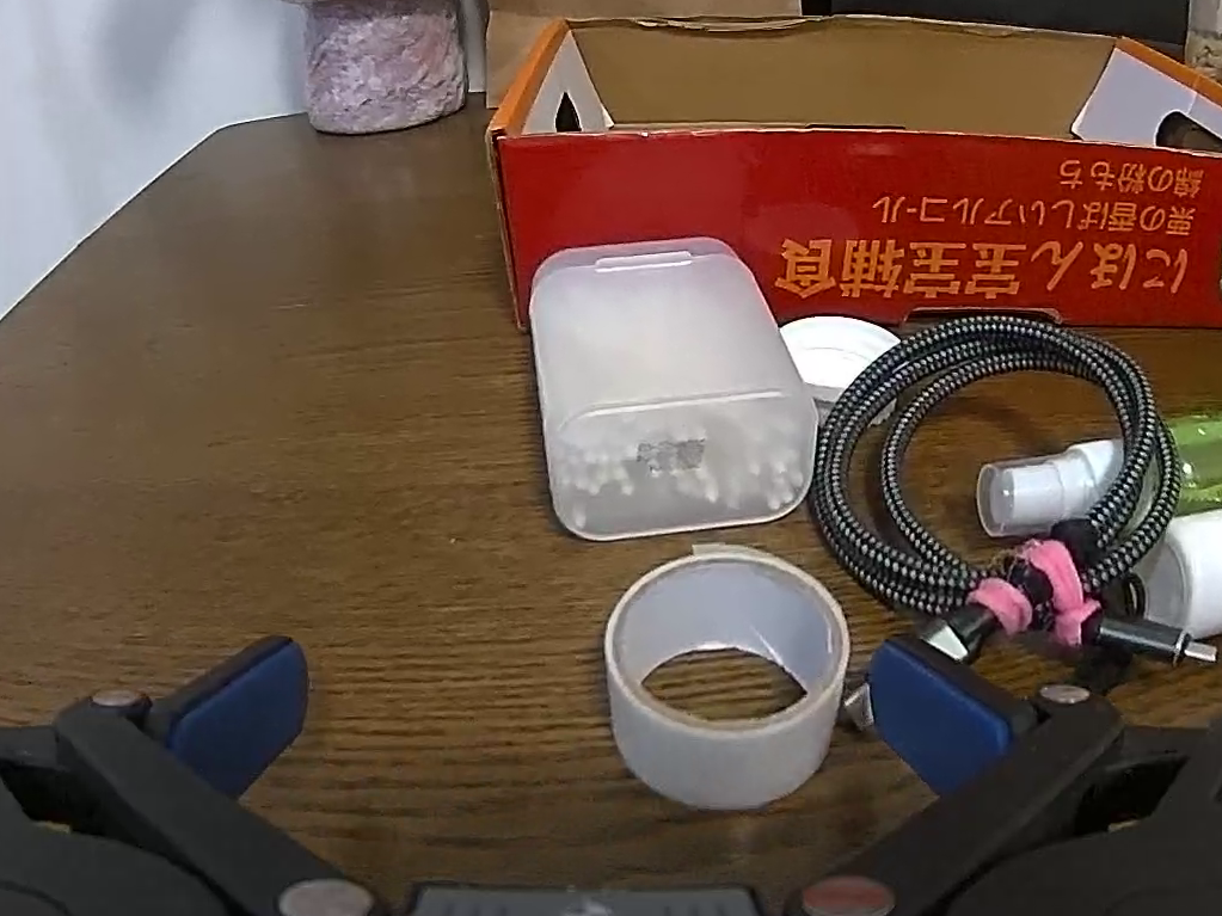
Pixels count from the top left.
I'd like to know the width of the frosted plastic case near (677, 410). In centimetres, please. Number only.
6.3

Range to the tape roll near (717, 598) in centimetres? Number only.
17.9

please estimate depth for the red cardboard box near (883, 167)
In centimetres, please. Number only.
26.0

